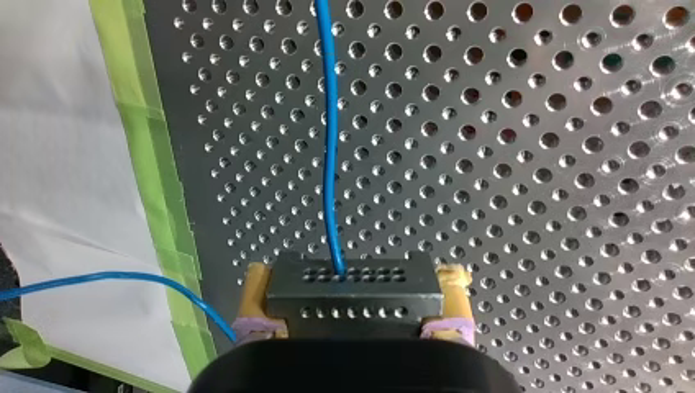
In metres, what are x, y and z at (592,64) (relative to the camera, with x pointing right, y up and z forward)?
(0.109, 0.066, 0.223)

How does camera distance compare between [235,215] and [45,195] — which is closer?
[235,215]

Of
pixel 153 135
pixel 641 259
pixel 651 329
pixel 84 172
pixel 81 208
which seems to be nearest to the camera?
pixel 641 259

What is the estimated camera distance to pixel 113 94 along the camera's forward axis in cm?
34.0

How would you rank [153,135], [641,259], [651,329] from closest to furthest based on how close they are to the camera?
1. [641,259]
2. [651,329]
3. [153,135]

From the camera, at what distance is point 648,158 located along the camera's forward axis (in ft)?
0.775

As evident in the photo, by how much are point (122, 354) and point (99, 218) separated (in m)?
0.198

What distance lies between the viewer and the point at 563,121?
24.1 centimetres

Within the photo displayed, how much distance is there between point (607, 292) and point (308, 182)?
7.41 inches

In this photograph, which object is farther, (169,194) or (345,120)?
(169,194)

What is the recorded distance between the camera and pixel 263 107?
0.986ft

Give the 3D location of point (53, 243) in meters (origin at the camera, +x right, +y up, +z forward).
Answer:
(-0.297, -0.033, 0.498)

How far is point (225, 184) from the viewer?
34.7 centimetres

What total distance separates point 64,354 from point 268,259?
403mm

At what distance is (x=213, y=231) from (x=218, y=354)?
6.12 inches

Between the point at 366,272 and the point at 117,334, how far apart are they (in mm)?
496

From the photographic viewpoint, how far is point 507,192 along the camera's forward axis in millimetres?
272

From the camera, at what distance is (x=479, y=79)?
24.5cm

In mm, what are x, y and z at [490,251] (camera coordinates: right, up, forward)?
(85, -25, 297)

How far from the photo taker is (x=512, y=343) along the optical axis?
33.0 cm

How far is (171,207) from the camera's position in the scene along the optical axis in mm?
381

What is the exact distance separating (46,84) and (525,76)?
0.336 m
